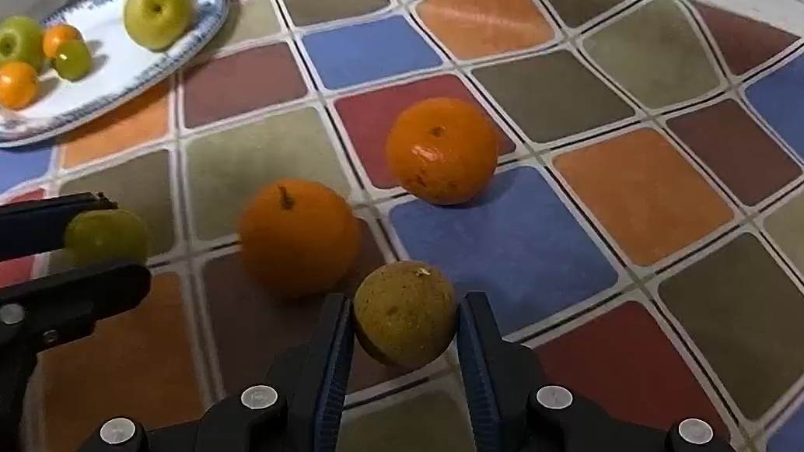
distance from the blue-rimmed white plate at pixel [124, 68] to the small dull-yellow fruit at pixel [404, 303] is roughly 10 inches
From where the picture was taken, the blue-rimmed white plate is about 11 inches away.
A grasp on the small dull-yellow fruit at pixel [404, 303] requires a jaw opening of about 1 inch.
